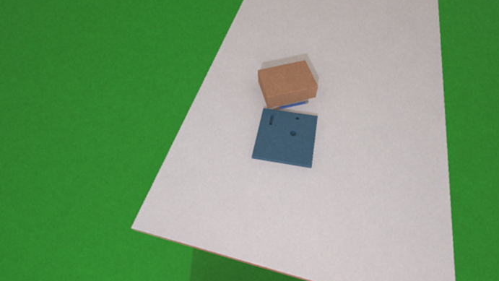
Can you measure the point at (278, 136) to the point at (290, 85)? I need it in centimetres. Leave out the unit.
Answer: 15
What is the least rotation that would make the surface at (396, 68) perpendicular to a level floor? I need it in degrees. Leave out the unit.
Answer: 90
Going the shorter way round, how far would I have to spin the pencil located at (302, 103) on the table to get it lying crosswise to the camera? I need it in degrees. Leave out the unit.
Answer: 13
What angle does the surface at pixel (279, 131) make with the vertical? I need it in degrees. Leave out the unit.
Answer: 90
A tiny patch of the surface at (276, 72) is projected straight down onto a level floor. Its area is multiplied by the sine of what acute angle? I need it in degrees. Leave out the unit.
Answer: 90
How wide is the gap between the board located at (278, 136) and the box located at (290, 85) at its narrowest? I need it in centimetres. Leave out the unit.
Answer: 1
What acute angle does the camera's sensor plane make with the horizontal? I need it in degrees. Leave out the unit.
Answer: 31
